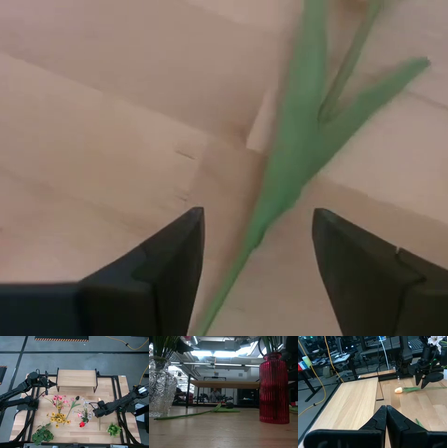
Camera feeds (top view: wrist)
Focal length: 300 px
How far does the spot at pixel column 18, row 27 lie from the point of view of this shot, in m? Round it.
0.13 m.
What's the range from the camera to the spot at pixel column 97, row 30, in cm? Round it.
13 cm.
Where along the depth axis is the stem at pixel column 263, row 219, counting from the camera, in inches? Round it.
5 in.
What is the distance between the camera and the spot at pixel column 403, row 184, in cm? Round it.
13 cm.
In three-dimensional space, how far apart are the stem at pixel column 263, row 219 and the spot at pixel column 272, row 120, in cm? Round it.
4 cm.
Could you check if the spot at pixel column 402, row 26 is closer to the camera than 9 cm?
No.
